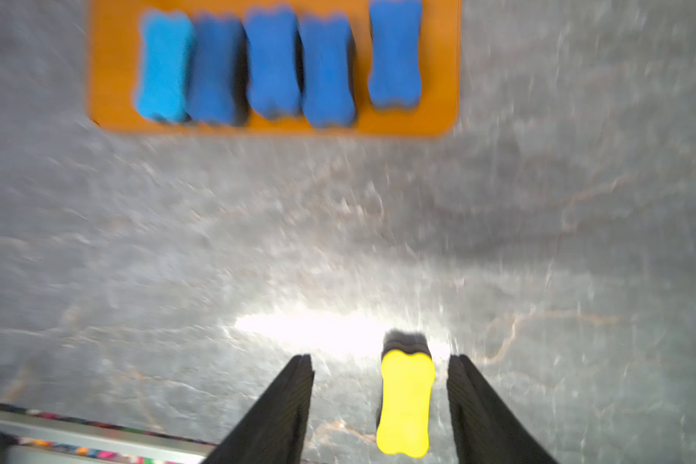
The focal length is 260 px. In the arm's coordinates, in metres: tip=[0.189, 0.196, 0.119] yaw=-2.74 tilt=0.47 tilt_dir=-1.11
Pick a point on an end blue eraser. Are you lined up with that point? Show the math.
End blue eraser: at (394, 83)
Going straight down, the gripper lands at: (382, 292)
Gap right in the image: about 0.008 m
Gap up in the image: about 0.141 m
Image right, in the arm's axes = (cos(yaw), sin(yaw)) = (cos(-2.74), sin(-2.74)) = (-0.920, -0.391)
Image up, in the arm's axes = (-sin(yaw), cos(yaw)) = (0.391, -0.920)
Move = gap right * image right + gap up * image up = 0.008 * (-0.920, -0.391) + 0.141 * (0.391, -0.920) = (0.048, -0.133) m
New position = tip + move = (0.189, 0.196) + (0.048, -0.133) = (0.237, 0.063) m
Distance to move = sqrt(0.048^2 + (-0.133)^2) = 0.141 m
Lined up (within 0.02 m)? 0.141 >= 0.02, so no
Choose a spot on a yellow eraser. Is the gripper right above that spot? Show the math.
Yellow eraser: at (408, 371)
Going straight down, the gripper lands at: (382, 292)
Gap right in the image: about 0.020 m
Gap up in the image: about -0.049 m
Image right, in the arm's axes = (cos(yaw), sin(yaw)) = (cos(-2.74), sin(-2.74)) = (-0.920, -0.391)
Image up, in the arm's axes = (-sin(yaw), cos(yaw)) = (0.391, -0.920)
Move = gap right * image right + gap up * image up = 0.020 * (-0.920, -0.391) + (-0.049) * (0.391, -0.920) = (-0.038, 0.037) m
New position = tip + move = (0.189, 0.196) + (-0.038, 0.037) = (0.151, 0.233) m
Distance to move = sqrt((-0.038)^2 + 0.037^2) = 0.053 m
Lined up (within 0.02 m)? 0.053 >= 0.02, so no
